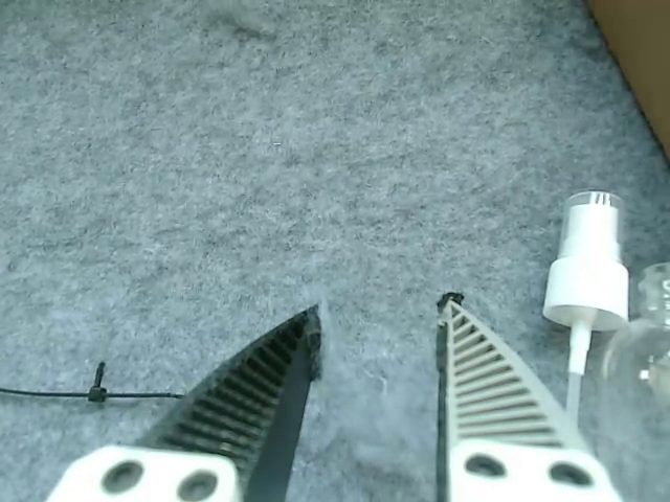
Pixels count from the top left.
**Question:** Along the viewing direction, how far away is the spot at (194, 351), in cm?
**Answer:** 17.2 centimeters

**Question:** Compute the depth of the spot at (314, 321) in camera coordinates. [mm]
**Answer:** 127 millimeters

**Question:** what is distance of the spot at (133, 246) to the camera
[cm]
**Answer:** 19.2 centimeters

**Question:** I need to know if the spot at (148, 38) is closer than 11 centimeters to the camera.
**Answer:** no

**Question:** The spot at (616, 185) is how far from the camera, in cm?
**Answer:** 17.0 centimeters

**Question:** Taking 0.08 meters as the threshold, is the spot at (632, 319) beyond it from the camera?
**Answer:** yes

